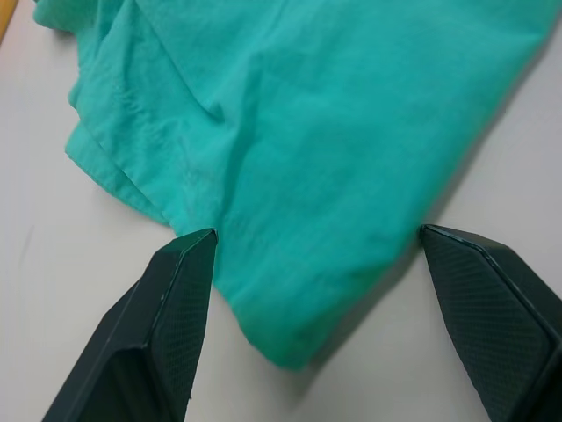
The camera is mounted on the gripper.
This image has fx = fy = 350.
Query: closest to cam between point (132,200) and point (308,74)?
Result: point (308,74)
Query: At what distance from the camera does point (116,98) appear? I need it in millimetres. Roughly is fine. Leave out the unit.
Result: 159
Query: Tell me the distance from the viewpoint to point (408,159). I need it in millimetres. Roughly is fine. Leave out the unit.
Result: 90
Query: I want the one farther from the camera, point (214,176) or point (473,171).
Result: point (214,176)
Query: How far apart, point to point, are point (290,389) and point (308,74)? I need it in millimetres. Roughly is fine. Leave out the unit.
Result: 98
